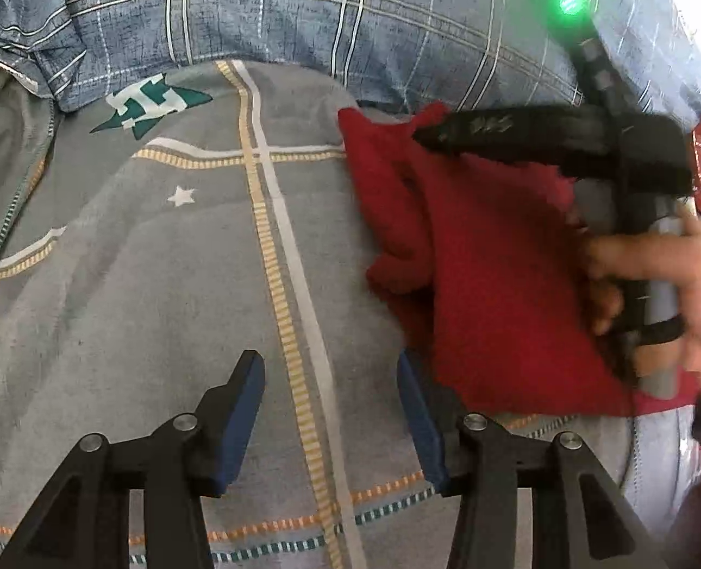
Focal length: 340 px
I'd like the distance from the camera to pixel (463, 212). about 5.7 inches
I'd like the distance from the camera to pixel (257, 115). about 8.6 inches
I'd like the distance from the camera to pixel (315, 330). about 5.6 inches
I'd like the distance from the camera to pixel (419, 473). about 4.8 inches
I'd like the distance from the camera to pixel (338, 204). about 7.4 inches
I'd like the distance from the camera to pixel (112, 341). about 4.5 inches
